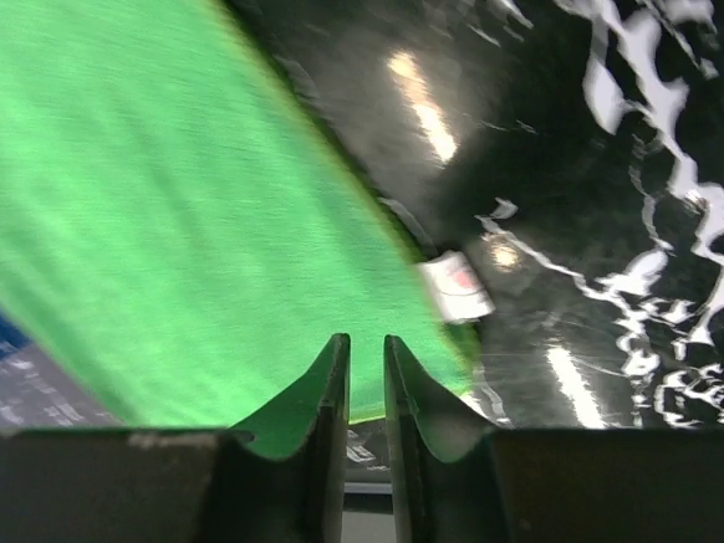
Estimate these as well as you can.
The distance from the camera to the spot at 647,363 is 15.6 centimetres.
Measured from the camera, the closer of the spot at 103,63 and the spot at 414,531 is the spot at 414,531.
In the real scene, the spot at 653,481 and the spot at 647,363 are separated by 14.6 centimetres, point to point.
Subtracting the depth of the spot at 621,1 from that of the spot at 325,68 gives 3.8 centimetres.
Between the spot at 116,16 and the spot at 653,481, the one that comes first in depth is the spot at 653,481.
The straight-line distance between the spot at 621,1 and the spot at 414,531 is 11.4 centimetres.
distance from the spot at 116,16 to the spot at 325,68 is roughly 7.1 centimetres
